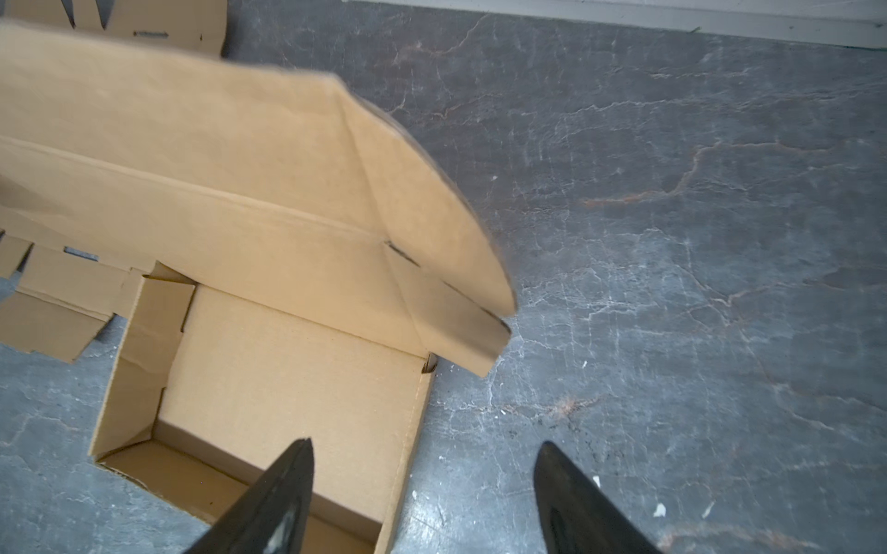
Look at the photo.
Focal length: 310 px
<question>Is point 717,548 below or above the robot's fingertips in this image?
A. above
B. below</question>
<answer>B</answer>
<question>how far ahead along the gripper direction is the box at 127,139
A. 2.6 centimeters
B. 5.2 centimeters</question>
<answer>A</answer>
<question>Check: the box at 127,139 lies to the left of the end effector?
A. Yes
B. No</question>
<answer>A</answer>
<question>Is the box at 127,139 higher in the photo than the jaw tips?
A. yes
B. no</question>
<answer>A</answer>
